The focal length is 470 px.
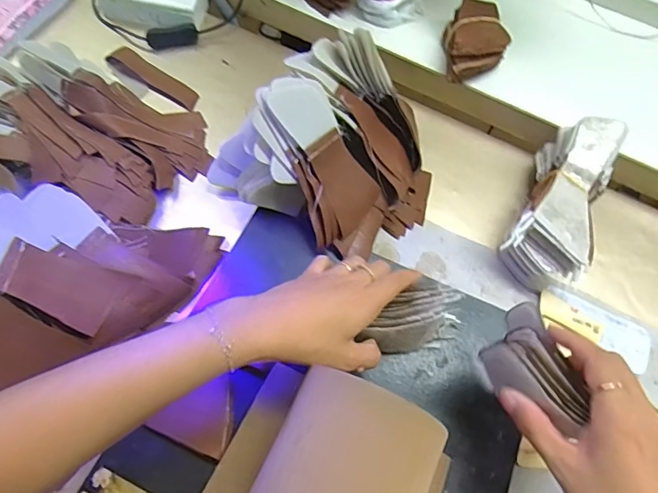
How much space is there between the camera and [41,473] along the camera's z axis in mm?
272

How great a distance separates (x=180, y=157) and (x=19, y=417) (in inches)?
12.16

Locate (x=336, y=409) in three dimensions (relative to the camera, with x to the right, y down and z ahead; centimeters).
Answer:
(0.5, 9.9, 28.9)

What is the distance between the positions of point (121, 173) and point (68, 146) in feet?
0.186

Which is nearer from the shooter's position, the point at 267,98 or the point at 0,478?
the point at 0,478

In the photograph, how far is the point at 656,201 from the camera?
0.526 m

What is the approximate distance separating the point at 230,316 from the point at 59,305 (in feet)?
0.502

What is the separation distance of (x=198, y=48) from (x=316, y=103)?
0.836ft

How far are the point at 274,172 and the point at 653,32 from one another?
1.668 feet

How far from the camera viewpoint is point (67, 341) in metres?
0.380

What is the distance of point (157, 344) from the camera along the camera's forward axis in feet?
1.000

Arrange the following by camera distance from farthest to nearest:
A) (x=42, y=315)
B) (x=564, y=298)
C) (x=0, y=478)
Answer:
(x=564, y=298), (x=42, y=315), (x=0, y=478)

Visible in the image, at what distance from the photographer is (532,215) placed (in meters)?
0.428

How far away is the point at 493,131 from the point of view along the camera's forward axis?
1.804 ft

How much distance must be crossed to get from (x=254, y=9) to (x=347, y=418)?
513 millimetres

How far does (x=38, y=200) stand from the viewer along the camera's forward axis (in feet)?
1.324

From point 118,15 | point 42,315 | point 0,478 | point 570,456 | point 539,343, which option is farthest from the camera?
point 118,15

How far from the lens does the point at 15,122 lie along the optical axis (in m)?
0.466

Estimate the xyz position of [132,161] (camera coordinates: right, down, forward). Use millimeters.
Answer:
(-195, -85, 472)

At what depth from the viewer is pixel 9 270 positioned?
1.162ft

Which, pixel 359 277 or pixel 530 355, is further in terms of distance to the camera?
pixel 359 277

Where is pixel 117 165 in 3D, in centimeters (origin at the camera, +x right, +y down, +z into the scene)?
(-20.6, -7.8, 46.2)

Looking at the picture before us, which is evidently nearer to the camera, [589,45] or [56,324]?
[56,324]
